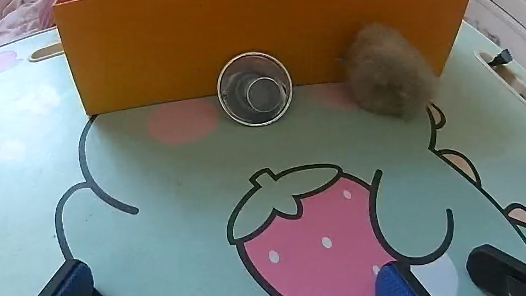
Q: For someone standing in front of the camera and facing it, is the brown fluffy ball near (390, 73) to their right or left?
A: left
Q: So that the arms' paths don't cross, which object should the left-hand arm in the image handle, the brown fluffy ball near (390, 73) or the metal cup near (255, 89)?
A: the metal cup
